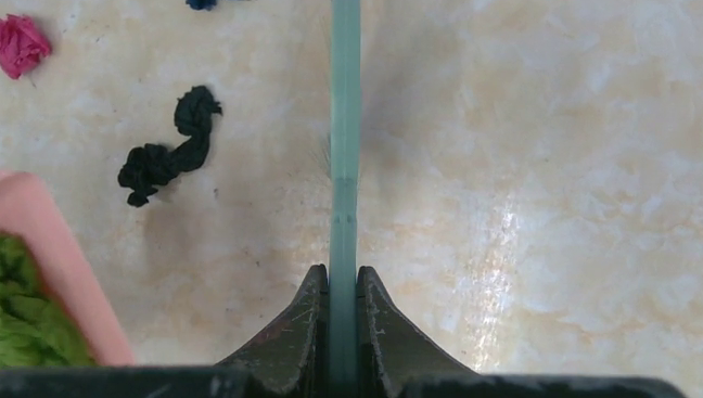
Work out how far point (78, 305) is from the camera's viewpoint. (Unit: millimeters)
I'd say 211 mm.

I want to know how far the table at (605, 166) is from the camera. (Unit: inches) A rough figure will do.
11 in.

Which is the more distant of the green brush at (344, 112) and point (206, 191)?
That's point (206, 191).

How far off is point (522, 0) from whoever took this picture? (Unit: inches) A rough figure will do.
That's 11 in.

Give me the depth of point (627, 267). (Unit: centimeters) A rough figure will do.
Somewhere near 28 cm.

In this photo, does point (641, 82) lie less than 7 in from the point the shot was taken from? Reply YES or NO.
NO.

